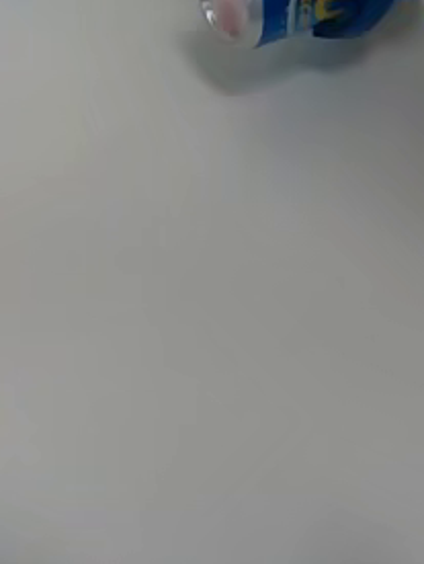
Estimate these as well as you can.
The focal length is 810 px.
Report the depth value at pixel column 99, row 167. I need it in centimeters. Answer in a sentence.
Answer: Pixel column 99, row 167 is at a depth of 41.1 centimeters.
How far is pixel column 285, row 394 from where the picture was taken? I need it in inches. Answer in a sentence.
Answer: Along the camera's viewing axis, pixel column 285, row 394 is 13.6 inches out.
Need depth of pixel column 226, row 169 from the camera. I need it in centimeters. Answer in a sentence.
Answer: From the viewpoint of this photo, pixel column 226, row 169 is 39.9 centimeters away.
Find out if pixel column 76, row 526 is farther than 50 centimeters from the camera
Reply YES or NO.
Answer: NO
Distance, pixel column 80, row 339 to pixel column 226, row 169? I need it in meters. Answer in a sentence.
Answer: The vector from pixel column 80, row 339 to pixel column 226, row 169 has a length of 0.107 meters.
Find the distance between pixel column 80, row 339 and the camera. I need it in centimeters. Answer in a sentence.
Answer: In this image, the depth of pixel column 80, row 339 is roughly 37.2 centimeters.
